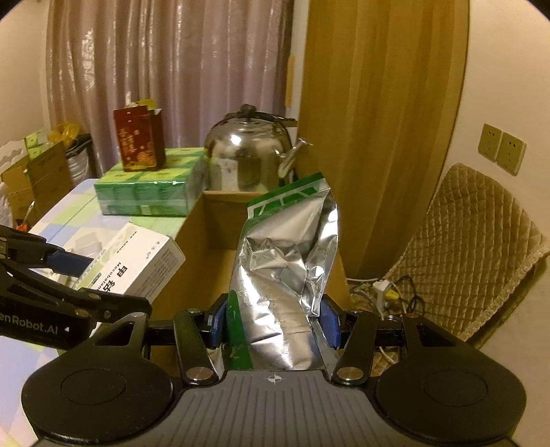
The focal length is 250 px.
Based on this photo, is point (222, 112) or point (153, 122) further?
point (222, 112)

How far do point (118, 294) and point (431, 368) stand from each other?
158mm

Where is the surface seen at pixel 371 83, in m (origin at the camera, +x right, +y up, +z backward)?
(0.267, 0.423, -0.577)

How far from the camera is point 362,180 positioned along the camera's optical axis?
2.482 feet

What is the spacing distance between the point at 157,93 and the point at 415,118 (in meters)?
1.401

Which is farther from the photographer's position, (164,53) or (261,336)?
(164,53)

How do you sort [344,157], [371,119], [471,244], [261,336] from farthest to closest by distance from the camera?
[344,157] → [371,119] → [471,244] → [261,336]

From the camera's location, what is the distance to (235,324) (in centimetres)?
10.5

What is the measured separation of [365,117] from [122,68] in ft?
4.865

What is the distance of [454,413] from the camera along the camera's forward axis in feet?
0.118

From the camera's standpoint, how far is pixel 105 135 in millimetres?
1398

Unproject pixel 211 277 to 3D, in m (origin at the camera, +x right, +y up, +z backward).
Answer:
(-0.112, -0.071, -0.446)

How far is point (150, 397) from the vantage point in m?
0.045

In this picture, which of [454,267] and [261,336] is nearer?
[261,336]

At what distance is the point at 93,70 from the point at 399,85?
1.795 m

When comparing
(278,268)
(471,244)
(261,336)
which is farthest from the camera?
(471,244)

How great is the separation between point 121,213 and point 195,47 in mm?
1203

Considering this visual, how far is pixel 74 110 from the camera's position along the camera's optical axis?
4.212ft

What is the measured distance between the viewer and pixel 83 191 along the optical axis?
0.686 meters

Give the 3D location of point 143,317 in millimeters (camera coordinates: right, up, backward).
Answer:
(-47, -29, -82)

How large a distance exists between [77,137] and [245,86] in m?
1.155

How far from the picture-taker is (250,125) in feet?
1.884

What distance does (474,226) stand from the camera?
0.497m
